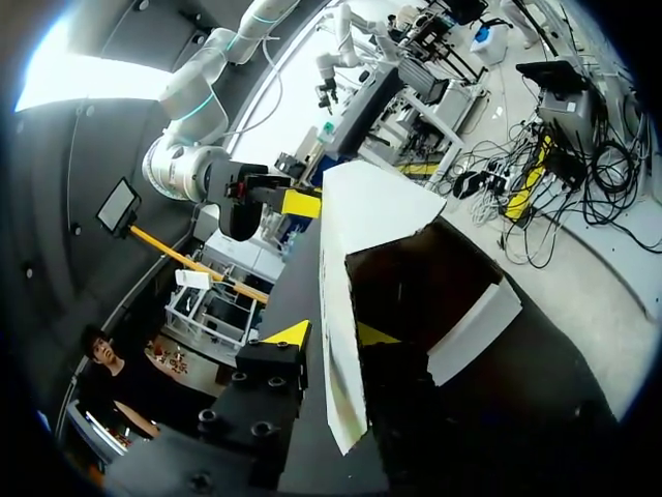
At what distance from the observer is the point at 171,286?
3991 millimetres

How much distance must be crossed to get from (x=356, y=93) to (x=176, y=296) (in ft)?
15.545

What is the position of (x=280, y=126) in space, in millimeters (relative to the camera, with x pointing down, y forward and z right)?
(-2576, 4265, -1146)

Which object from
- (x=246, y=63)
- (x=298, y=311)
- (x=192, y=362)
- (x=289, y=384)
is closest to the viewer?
(x=289, y=384)

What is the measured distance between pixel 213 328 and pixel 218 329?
8.4 centimetres

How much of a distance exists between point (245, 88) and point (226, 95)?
1.517 feet

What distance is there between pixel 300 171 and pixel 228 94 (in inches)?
97.76

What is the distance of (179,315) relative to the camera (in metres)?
2.384

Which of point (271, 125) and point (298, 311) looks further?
point (271, 125)

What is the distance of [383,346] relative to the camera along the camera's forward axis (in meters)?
0.080

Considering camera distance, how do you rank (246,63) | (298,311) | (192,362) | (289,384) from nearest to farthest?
(289,384) < (298,311) < (192,362) < (246,63)

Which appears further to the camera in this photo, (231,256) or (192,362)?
(231,256)

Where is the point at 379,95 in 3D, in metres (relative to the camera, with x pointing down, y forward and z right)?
(-0.887, 1.080, 0.280)

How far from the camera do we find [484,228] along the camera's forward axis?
92.4 centimetres

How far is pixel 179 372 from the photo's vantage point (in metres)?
2.271

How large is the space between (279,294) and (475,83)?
87.38 inches

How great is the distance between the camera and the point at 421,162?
174.1 centimetres

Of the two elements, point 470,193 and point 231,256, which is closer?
point 470,193

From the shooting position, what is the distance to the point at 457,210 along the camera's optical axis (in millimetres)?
1166

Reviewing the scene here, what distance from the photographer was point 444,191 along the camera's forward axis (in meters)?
1.358

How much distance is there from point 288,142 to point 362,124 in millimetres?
3796

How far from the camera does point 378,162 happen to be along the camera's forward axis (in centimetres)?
131.7

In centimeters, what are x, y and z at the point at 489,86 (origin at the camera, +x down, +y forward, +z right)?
(-135.3, 113.8, 135.6)
